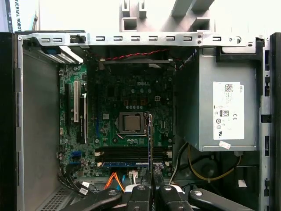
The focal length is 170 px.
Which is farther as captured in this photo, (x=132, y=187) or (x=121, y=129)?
(x=121, y=129)

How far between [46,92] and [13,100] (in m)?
0.115

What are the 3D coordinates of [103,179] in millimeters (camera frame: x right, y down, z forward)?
(-78, 154, 373)

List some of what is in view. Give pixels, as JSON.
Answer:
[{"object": "stick", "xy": [150, 140]}]

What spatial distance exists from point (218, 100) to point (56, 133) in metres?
0.316

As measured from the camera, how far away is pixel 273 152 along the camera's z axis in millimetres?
224

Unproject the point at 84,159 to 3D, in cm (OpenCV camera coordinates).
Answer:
(-11.9, 11.1, 37.4)

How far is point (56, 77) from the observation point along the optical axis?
1.207 feet

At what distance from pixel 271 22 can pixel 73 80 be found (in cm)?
45.8

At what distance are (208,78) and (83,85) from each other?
0.250 metres

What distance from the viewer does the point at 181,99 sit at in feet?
1.129

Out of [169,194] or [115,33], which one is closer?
[169,194]

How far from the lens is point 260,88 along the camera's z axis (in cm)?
22.7

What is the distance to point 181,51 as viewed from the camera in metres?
0.257

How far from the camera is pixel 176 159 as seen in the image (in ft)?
1.227

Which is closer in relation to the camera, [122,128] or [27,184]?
[27,184]

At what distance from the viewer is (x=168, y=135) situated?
0.377 metres

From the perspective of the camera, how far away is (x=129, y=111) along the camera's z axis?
374mm
